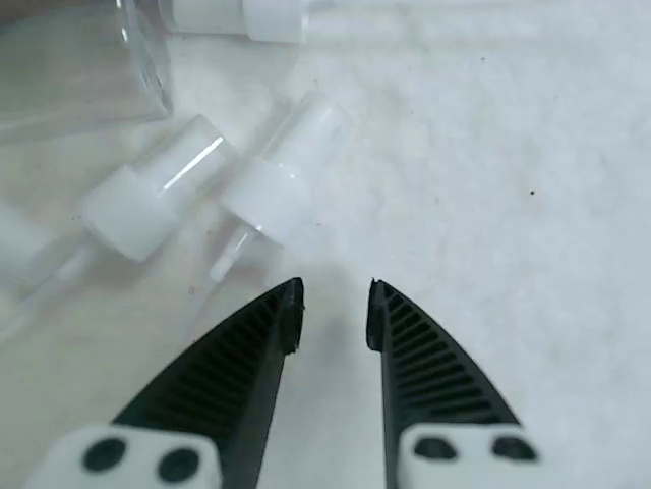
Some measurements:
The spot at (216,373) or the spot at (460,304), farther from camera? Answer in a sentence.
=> Ranking the spot at (216,373) and the spot at (460,304) by depth, the farther comes out as the spot at (460,304).
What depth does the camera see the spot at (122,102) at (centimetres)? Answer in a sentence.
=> Seen from the camera, the spot at (122,102) lies at a depth of 14.7 cm.
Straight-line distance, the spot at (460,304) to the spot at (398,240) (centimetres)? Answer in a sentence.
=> A string stretched from the spot at (460,304) to the spot at (398,240) would measure 2.8 cm.
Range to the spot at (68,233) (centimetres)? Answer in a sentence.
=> From the viewpoint of this photo, the spot at (68,233) is 14.4 cm away.
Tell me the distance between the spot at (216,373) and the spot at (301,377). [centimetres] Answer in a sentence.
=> Measured in 3D, the distance from the spot at (216,373) to the spot at (301,377) is 4.8 cm.
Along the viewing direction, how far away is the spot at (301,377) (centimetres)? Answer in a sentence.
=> Seen from the camera, the spot at (301,377) lies at a depth of 14.2 cm.
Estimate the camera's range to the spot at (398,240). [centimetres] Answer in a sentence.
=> The spot at (398,240) has a depth from the camera of 14.5 cm.
